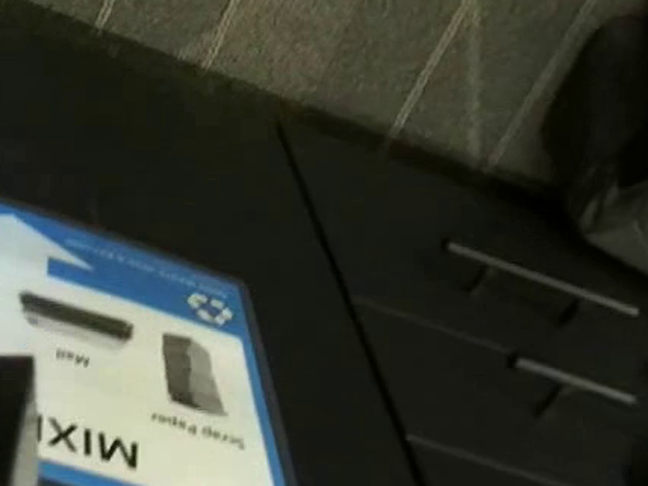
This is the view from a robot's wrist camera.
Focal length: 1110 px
Can you tell how far point (87, 283) is from the camera (m)?
=> 0.560 m.
Can you tell how far point (591, 403) is from the camera (m)?
=> 0.731 m.
Can you tell how far point (77, 405) is from the camera (m)?
=> 0.469 m.
Can you tell how far point (200, 226) is from the camera (m)?
=> 0.690 m.
